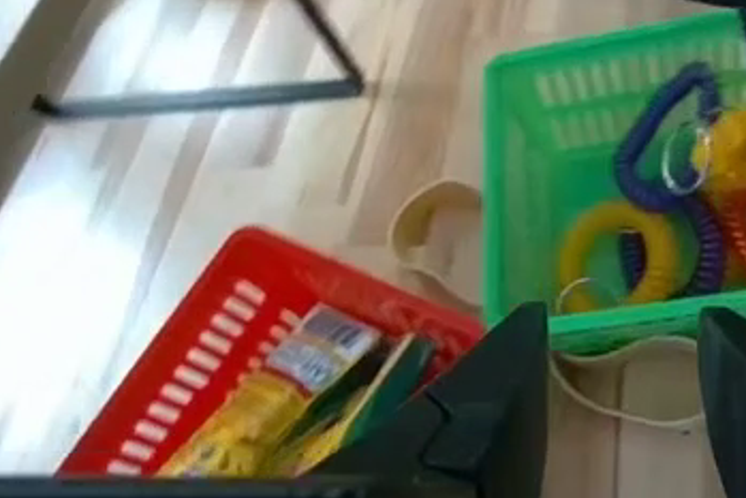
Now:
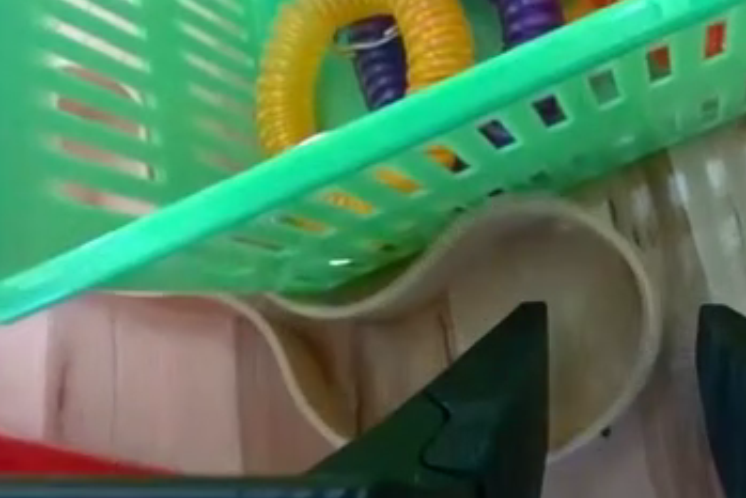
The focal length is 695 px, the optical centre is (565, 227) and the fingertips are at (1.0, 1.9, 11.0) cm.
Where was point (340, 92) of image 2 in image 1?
[598, 253]
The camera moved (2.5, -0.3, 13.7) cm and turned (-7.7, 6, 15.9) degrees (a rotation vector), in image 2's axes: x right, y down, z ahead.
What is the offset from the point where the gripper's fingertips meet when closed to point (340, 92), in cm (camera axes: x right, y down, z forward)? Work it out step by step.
Same point in image 1: (598, 253)
Lens distortion: small
Without the rotation = (598, 253) rotated by (7.7, -6, -15.9) degrees = (519, 160)
Disparity in x = 519 − 340 = 179 px
Pixels from centre = 519 − 565 = -46 px
Depth = (focal length × move right − pixels from centre × move ahead) ÷ disparity = (695 × 2.5 − (-46) × 13.7) ÷ 179 = (1737.5 − (-630.2)) ÷ 179 = 2367.7 ÷ 179 = 13.2 cm
Right of the camera = (x − centre x) × depth ÷ focal length = (340 − 565) × 13.2 ÷ 695 = -4.3 cm
Down from the camera = (y − centre y) × depth ÷ focal length = (92 − 227) × 13.2 ÷ 695 = -2.6 cm
Offset = (right, down, depth) − fingertips = (-4.3, -2.6, 13.2) − (1.0, 1.9, 11.0) = (-5.3, -4.5, 2.2) cm
Between the fingers? no
